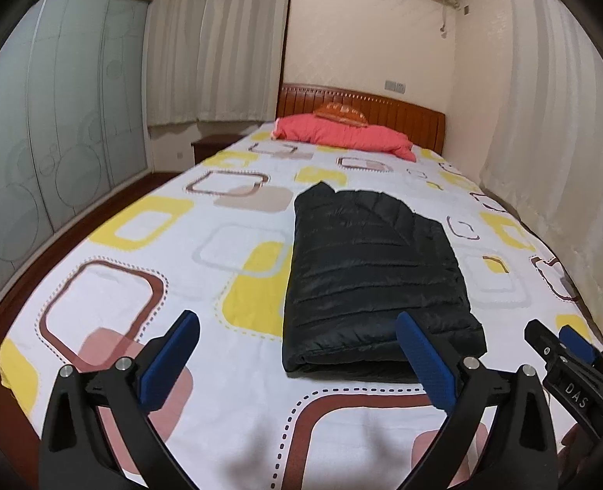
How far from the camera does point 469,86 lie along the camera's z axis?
1114mm

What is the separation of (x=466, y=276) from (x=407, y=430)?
380 mm

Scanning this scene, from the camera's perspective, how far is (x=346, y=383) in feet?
0.81

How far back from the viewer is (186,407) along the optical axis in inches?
7.85

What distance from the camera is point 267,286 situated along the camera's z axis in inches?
15.05

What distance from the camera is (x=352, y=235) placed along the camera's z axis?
0.33 meters

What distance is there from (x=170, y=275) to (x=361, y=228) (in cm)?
33.4

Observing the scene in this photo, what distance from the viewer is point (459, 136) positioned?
137.5 cm

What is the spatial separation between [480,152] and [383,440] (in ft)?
5.28

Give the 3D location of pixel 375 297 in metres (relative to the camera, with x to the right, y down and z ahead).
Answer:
(0.079, 0.056, 0.242)

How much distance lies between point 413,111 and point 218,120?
5.482 ft

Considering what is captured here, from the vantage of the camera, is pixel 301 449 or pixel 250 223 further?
pixel 250 223

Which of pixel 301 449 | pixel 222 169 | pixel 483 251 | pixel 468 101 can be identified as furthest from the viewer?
pixel 468 101

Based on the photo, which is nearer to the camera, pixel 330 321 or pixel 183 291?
pixel 330 321

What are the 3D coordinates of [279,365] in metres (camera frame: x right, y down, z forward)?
(-0.026, 0.147, 0.266)

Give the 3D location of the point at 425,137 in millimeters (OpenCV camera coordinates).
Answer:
(1056, -912, 1680)

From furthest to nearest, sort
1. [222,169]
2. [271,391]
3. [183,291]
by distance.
[222,169], [183,291], [271,391]

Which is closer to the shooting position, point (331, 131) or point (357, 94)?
point (331, 131)

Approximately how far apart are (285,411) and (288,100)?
6.711ft

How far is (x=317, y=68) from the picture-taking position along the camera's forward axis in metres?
1.59

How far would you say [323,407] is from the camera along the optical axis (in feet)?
0.73

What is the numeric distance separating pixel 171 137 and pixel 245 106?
35.63 inches

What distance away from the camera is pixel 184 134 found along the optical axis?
78.89 inches
